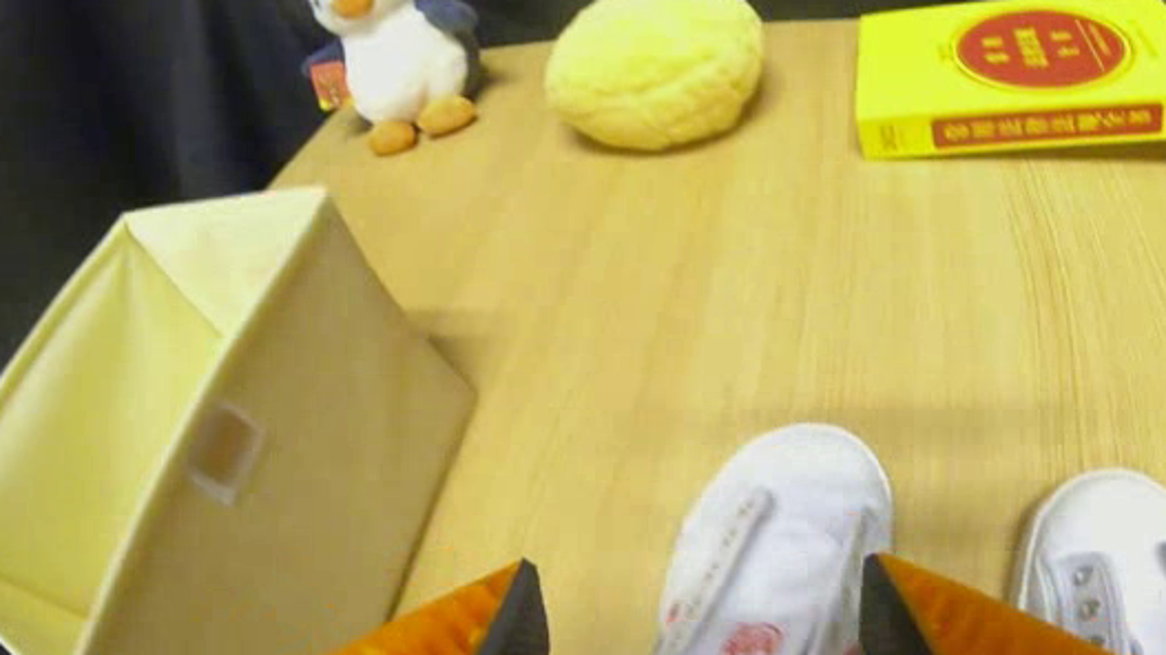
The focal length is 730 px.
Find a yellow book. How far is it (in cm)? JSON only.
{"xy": [1034, 69], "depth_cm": 44.8}
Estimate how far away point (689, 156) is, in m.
0.532
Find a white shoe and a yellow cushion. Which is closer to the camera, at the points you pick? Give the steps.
White shoe: at (1114, 578), depth ≈ 21.7 cm
Yellow cushion: at (660, 43), depth ≈ 47.5 cm
Depths: 21.7 < 47.5
Closer: white shoe
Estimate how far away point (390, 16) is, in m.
0.567
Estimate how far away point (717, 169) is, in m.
0.514
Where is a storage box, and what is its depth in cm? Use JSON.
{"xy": [169, 529], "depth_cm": 19.2}
